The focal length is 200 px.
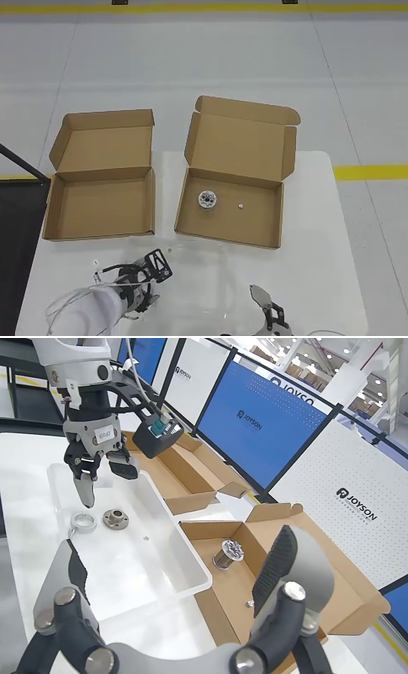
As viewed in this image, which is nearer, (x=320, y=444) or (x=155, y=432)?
(x=155, y=432)

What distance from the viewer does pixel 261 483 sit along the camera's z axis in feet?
7.672

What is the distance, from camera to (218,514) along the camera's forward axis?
0.640 meters

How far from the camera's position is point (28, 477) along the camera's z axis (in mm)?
382

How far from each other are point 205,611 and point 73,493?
1.146 ft

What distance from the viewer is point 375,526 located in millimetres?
1715

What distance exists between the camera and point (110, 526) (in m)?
0.396

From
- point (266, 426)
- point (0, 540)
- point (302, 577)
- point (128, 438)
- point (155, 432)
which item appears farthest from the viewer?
point (266, 426)

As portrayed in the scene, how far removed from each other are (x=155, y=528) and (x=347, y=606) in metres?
0.468

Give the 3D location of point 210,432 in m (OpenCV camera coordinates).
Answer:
(0.075, -0.955, 2.721)

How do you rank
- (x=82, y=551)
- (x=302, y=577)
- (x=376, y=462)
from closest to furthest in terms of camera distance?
(x=302, y=577), (x=82, y=551), (x=376, y=462)

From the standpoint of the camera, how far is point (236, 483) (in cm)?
66.4

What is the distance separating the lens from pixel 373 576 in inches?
67.56

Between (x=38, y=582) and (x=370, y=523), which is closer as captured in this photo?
(x=38, y=582)

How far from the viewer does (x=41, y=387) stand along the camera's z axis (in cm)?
182.3

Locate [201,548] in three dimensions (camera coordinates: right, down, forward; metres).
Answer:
(-0.006, 0.107, 0.495)

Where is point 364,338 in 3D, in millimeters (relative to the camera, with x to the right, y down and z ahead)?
(3251, -3388, 4078)

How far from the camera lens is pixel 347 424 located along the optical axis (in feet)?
6.121

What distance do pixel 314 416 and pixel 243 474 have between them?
878mm

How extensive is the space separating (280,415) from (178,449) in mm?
1755

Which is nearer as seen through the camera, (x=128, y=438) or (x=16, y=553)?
(x=16, y=553)

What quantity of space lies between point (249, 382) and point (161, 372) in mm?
1326

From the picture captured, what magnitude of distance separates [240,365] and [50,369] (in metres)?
2.676
